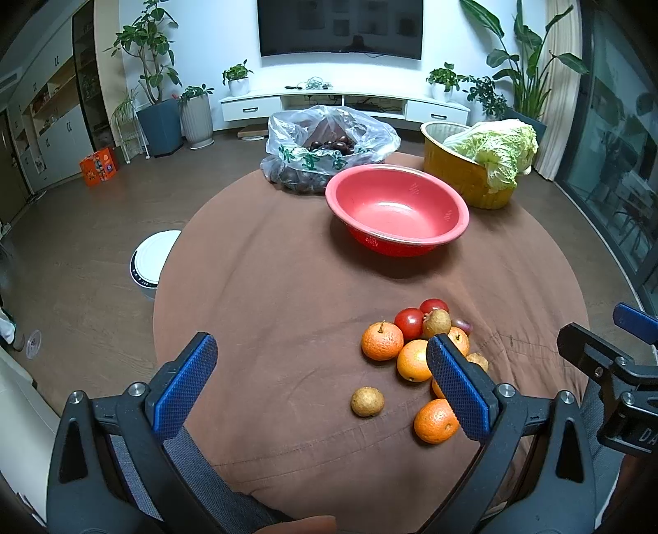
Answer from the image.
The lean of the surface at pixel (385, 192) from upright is 34 deg.
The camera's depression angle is 47 deg.
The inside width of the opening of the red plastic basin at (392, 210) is 181 mm.
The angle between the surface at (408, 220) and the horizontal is 1 deg.
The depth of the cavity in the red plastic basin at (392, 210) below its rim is 55 mm.
